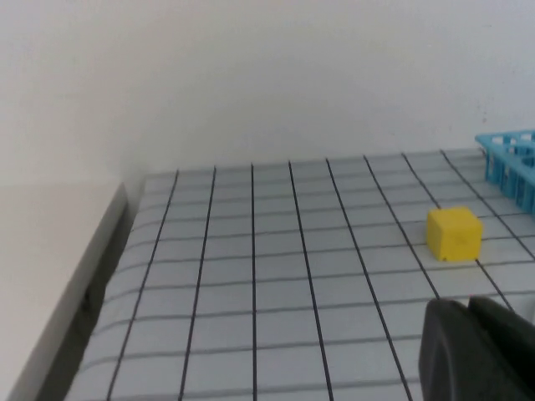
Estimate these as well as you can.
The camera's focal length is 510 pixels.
1. To grasp the yellow cube, what opening width is needed, in millimetres?
52
2. What's the distance from my viewpoint to the yellow cube, in millimetres?
460
